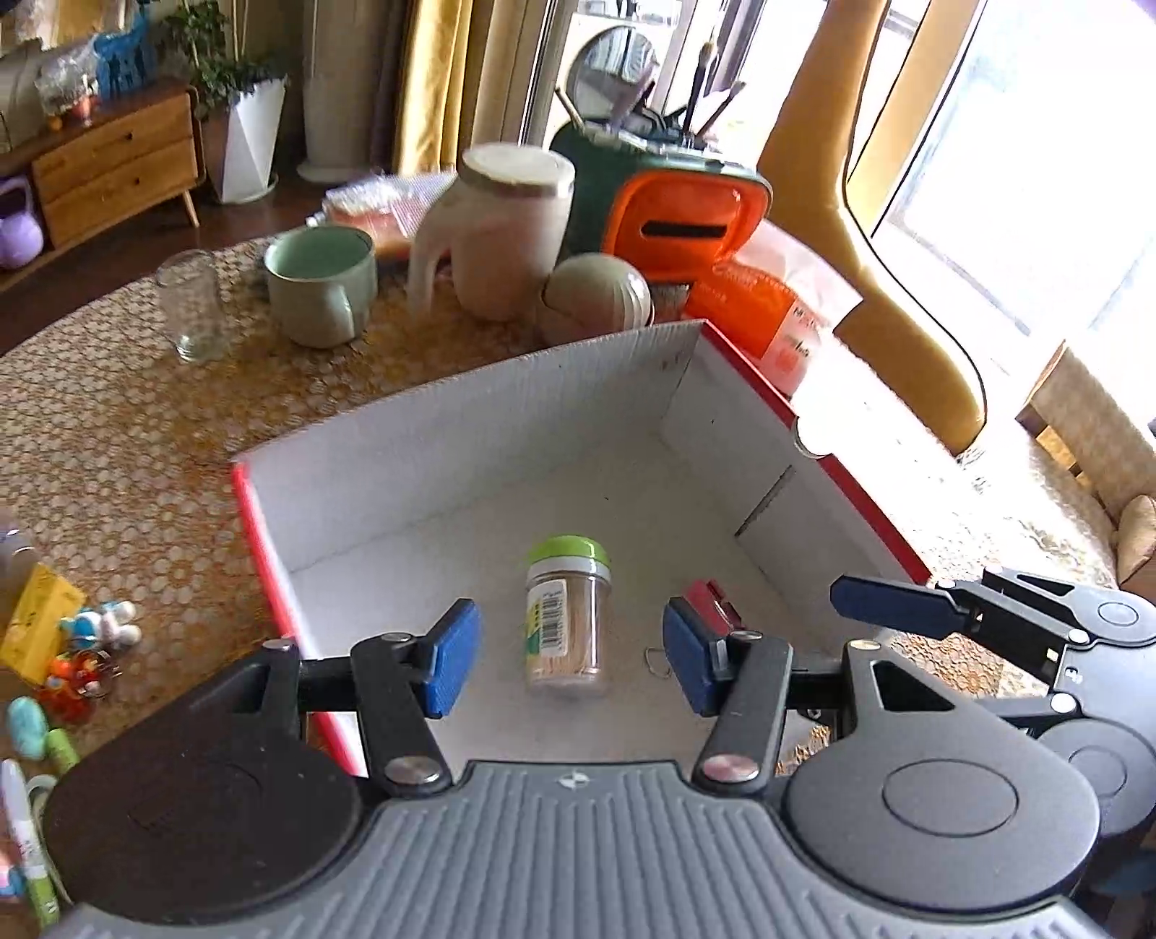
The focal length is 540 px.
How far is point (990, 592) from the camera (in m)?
0.14
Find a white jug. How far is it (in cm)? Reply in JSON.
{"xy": [503, 217], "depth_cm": 35.2}
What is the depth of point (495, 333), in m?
0.44
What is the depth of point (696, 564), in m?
0.34
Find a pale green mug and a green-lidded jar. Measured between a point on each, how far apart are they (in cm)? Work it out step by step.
Pale green mug: pixel (334, 252), depth ≈ 36.9 cm
Green-lidded jar: pixel (568, 578), depth ≈ 26.8 cm
Difference in the image plane ≈ 29.4 cm
Depth difference = 36.9 − 26.8 = 10.1 cm
Straight-line distance = √(difference in the image plane² + depth difference²) = √(29.4² + 10.1²) = 31.1 cm
